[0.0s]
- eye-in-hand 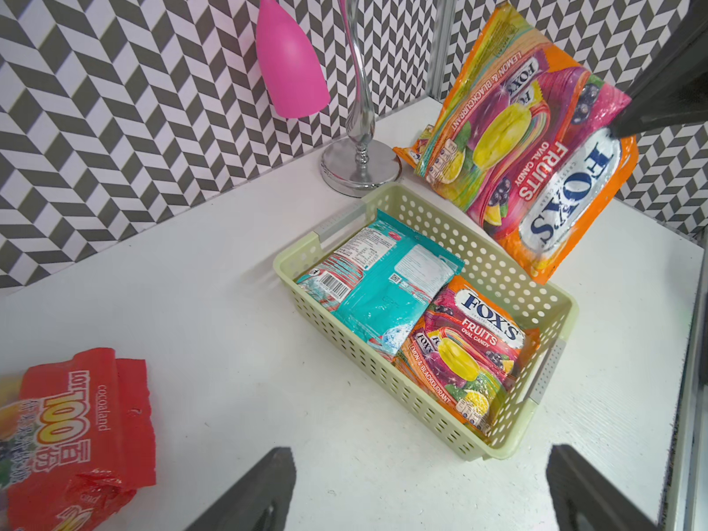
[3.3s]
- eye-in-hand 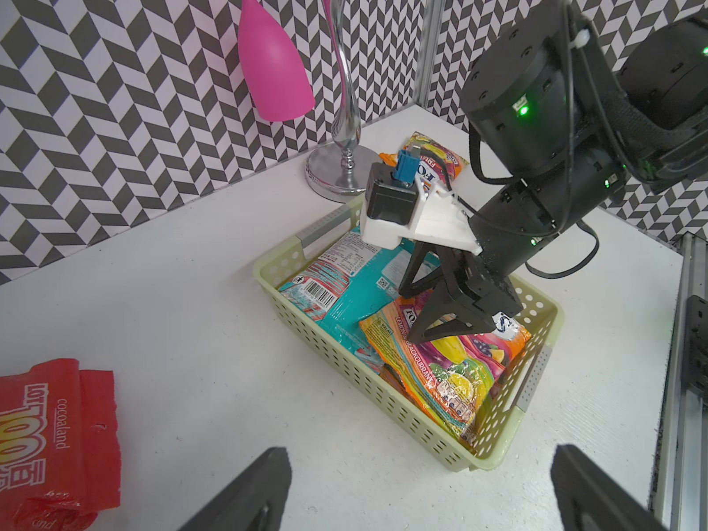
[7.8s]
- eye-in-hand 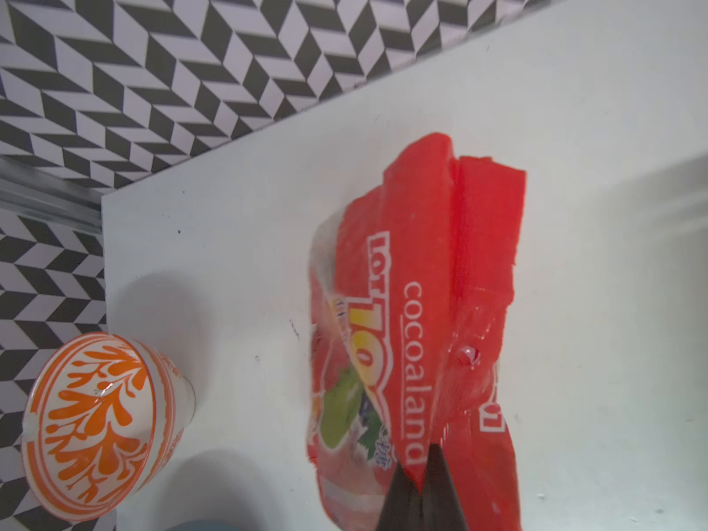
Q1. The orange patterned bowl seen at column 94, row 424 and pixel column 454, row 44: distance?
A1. 16.5 in

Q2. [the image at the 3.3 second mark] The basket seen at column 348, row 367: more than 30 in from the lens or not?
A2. No

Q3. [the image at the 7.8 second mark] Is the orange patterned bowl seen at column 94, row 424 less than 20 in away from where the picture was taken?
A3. Yes

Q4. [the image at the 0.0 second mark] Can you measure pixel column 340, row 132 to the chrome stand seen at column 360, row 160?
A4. 5.6 in

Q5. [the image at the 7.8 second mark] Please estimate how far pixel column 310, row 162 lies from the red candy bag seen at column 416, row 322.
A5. 9.4 in

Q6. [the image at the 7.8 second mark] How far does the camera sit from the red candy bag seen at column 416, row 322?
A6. 3.7 in

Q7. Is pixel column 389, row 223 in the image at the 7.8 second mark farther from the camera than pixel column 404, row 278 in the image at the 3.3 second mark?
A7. No

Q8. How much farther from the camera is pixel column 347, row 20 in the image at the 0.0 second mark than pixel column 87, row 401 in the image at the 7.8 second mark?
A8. 5.8 in

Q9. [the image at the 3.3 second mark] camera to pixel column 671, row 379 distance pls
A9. 13.1 in

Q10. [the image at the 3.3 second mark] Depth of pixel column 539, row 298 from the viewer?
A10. 12.8 in

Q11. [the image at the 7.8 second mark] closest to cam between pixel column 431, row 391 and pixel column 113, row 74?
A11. Pixel column 431, row 391

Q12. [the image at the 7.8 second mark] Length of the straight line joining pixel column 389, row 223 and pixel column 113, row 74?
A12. 11.2 in

